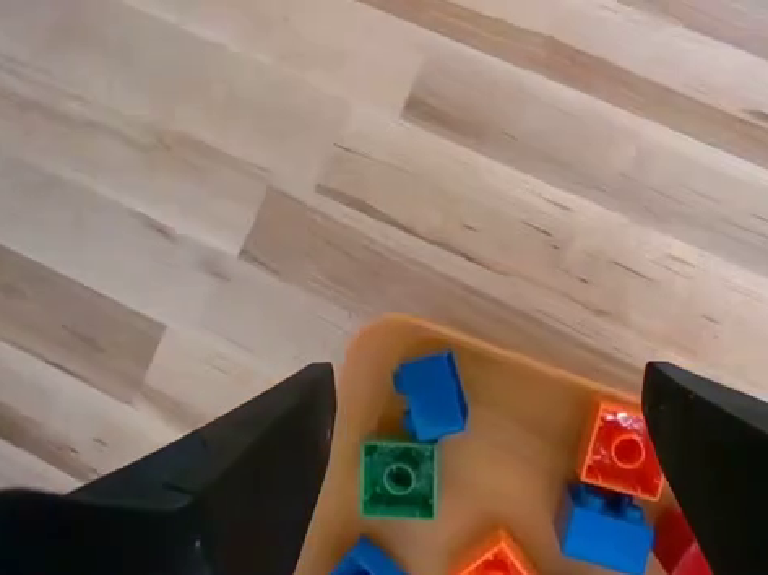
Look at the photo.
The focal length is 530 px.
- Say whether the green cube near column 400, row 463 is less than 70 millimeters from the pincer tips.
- no
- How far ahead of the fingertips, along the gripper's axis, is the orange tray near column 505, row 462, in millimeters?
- 102 millimeters
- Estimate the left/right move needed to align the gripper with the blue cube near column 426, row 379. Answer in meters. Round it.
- left: 0.02 meters
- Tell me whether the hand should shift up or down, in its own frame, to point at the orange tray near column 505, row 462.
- down
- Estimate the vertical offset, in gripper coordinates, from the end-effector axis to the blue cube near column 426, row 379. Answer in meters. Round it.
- down: 0.05 meters
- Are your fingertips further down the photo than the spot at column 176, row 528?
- no
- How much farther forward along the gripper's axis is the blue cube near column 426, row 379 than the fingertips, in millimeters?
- 90 millimeters
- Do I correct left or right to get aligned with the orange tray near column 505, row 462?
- right
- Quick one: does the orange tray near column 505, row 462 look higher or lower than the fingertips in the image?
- lower
